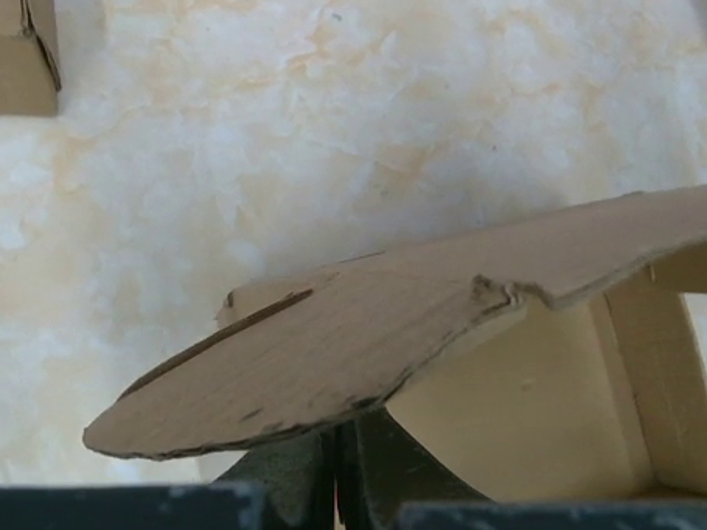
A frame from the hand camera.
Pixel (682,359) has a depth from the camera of 35.7 centimeters.
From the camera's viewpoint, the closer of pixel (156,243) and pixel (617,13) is pixel (156,243).
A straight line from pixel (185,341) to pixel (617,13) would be 39.5 centimeters long.
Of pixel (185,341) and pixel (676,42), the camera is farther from pixel (676,42).
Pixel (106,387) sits 32.1 centimeters from the camera.
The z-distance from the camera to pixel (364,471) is 8.2 centimeters.
